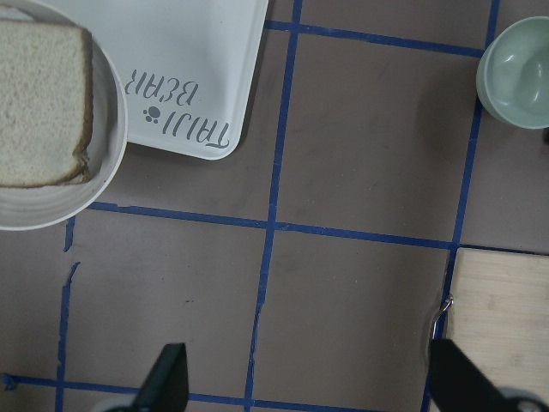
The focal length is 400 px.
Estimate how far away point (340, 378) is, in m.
0.53
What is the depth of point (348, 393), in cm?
53.0
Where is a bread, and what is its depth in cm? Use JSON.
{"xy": [46, 100], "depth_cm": 32.2}
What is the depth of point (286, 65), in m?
0.48
